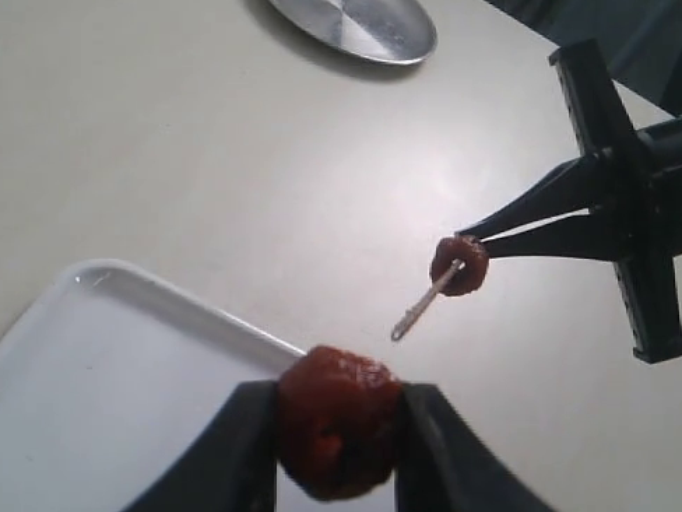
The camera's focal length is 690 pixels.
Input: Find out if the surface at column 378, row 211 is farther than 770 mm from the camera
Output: No.
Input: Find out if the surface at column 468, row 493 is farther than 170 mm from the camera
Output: No.
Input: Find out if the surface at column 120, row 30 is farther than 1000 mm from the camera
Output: No.
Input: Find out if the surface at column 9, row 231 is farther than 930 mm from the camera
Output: No.
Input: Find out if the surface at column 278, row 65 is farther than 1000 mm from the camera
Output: No.
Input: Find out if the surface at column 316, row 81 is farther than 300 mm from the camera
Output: Yes.
